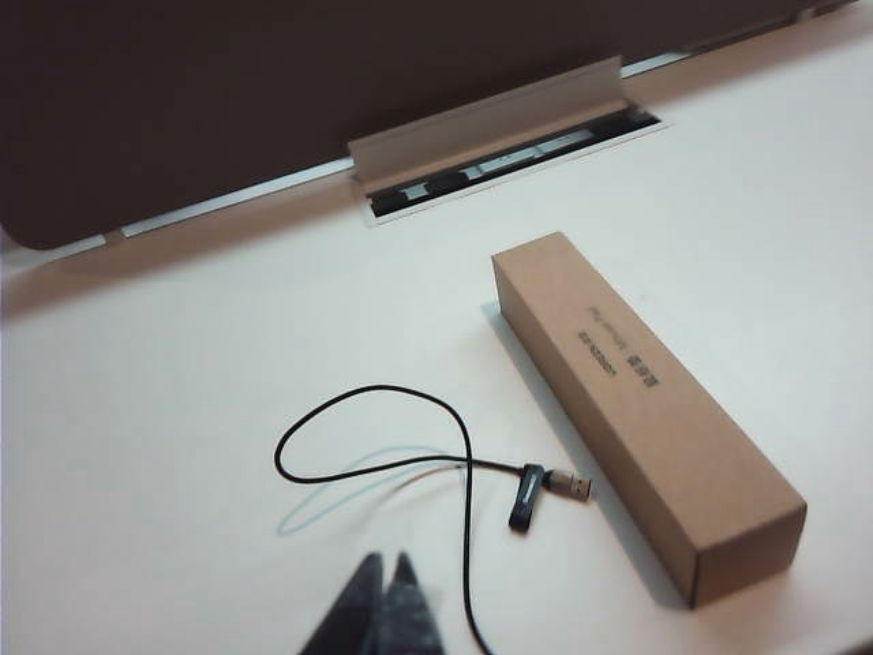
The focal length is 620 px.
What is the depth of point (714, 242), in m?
0.592
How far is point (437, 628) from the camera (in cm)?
37.4
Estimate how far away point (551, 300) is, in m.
0.473
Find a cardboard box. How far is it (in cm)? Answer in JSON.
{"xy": [719, 515], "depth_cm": 32.6}
